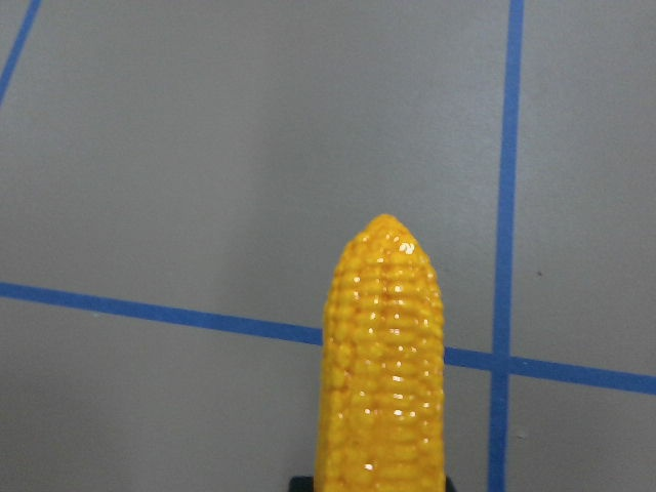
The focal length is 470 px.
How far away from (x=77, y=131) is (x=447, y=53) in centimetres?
28.4

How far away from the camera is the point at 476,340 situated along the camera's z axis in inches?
11.04

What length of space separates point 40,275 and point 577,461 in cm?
35.6

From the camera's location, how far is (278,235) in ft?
1.038

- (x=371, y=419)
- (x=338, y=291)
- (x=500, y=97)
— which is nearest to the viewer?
(x=371, y=419)

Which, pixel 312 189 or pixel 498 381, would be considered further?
pixel 312 189

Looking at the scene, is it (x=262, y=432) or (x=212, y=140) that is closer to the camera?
(x=262, y=432)

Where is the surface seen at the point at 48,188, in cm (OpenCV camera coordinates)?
(-20.7, -4.2, 35.0)

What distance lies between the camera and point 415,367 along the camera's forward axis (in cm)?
15.6

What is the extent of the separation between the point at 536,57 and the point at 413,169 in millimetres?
122

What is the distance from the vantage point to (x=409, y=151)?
323 mm

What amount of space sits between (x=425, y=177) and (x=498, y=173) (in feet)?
0.154

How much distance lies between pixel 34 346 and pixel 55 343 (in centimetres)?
1.5

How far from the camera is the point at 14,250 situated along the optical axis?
33.7cm

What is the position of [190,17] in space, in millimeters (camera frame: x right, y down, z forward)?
(-111, -183, 381)

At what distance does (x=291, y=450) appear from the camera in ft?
0.906

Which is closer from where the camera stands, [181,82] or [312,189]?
[312,189]

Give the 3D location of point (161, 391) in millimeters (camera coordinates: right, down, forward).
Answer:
(-104, 92, 295)

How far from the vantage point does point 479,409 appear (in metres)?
0.268

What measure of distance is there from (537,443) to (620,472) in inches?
1.70

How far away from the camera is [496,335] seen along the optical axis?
0.280m

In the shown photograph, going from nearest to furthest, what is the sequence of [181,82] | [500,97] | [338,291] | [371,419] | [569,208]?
[371,419] < [338,291] < [569,208] < [500,97] < [181,82]

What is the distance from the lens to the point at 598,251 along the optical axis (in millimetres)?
288
